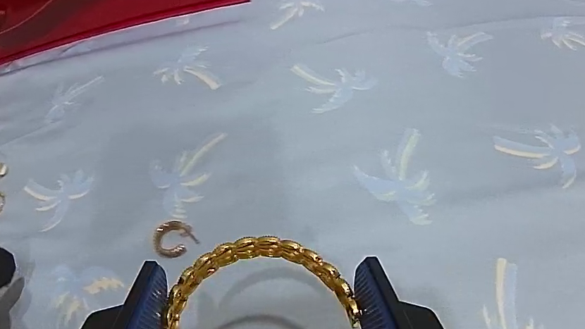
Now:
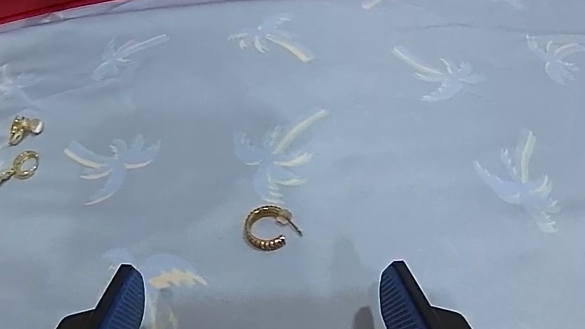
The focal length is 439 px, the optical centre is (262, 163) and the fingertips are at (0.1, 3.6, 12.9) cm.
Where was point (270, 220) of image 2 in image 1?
[175, 233]
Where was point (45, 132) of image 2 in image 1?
[8, 173]
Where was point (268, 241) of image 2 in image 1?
[172, 250]
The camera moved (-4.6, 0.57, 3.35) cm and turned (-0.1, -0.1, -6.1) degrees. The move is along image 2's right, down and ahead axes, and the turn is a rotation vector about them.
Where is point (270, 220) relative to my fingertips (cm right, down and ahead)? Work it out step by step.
Match in image 1: (175, 233)
Lens distortion: small
Without the rotation = (175, 233) rotated by (0.1, 0.1, 6.1) degrees = (169, 223)
Disparity in x = 169 - 270 = -101 px
Pixels from centre = 169 - 262 = -93 px
Depth = (focal length · move right - pixels from centre · move ahead) / disparity = (439 · (-4.6) - (-93) · 3.35) / (-101) = (-2019.4 - (-311.55)) / (-101) = -1707.85 / (-101) = 16.9 cm
Right of the camera = (x - centre x) · depth / focal length = (270 - 262) · 16.9 / 439 = 0.3 cm
Down from the camera = (y - centre y) · depth / focal length = (220 - 163) · 16.9 / 439 = 2.2 cm
From the fingertips = (right, down, depth) - fingertips = (0.3, 2.2, 16.9) - (0.1, 3.6, 12.9) = (0.2, -1.4, 4.0) cm
Between the fingers? no
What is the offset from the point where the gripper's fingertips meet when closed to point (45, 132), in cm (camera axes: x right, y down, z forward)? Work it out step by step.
Match in image 1: (8, 173)
Lens distortion: too large to triangulate
Depth ≈ 21.6 cm
Right of the camera ≈ -11.7 cm
Down from the camera ≈ -1.7 cm
From the fingertips = (right, down, depth) - fingertips = (-11.7, -1.7, 21.6) - (0.1, 3.6, 12.9) = (-11.8, -5.3, 8.7) cm
Between the fingers? no
